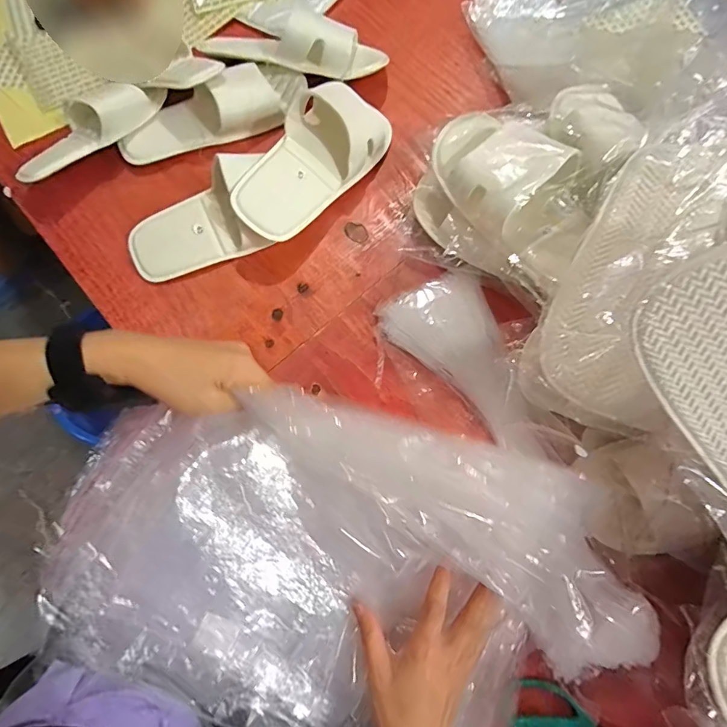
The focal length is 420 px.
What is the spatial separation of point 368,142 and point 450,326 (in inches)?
10.33

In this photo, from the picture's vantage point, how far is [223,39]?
0.659 metres

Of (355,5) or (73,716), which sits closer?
(73,716)

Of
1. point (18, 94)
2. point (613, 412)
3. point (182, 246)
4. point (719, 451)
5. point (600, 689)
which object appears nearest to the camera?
point (719, 451)

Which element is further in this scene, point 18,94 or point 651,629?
point 18,94

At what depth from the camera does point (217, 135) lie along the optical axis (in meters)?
0.580

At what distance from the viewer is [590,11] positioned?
0.630m

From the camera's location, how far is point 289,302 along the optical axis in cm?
53.0

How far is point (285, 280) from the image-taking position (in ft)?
1.764

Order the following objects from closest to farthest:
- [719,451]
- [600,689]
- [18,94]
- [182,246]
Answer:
[719,451] < [600,689] < [182,246] < [18,94]

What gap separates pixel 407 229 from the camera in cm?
54.1

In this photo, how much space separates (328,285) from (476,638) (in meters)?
0.403

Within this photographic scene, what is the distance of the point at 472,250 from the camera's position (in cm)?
48.3

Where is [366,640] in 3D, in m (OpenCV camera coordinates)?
(0.003, 0.244, 0.373)

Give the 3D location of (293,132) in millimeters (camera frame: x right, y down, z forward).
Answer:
(-89, -291, 534)

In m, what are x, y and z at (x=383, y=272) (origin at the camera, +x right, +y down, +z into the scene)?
(0.025, -0.115, 0.534)

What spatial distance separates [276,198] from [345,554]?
0.407m

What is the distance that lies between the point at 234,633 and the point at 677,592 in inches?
16.40

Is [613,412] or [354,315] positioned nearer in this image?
[613,412]

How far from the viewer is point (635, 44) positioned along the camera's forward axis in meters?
0.479

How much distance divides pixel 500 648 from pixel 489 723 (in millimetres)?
63

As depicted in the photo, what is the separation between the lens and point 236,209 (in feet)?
1.644

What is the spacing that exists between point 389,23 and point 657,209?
531 millimetres
